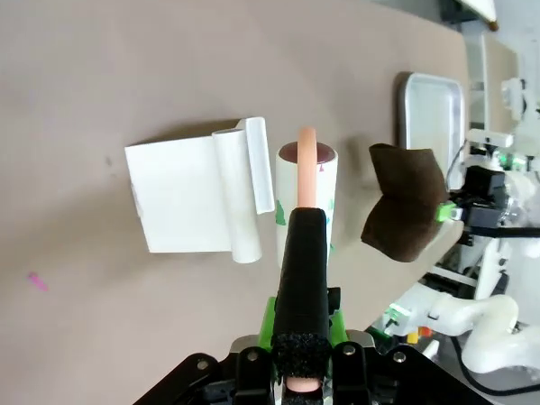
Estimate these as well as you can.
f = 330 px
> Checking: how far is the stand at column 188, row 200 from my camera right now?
27.0 centimetres.
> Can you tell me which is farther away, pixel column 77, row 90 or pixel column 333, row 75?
Pixel column 333, row 75.
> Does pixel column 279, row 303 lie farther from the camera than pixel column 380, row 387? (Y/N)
Y.
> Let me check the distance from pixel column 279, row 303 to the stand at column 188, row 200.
16.8 centimetres.
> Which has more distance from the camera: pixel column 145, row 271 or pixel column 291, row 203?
Pixel column 145, row 271.
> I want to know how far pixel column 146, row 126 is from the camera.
27.5 centimetres.
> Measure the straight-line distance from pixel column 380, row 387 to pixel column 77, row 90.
28.7 centimetres.
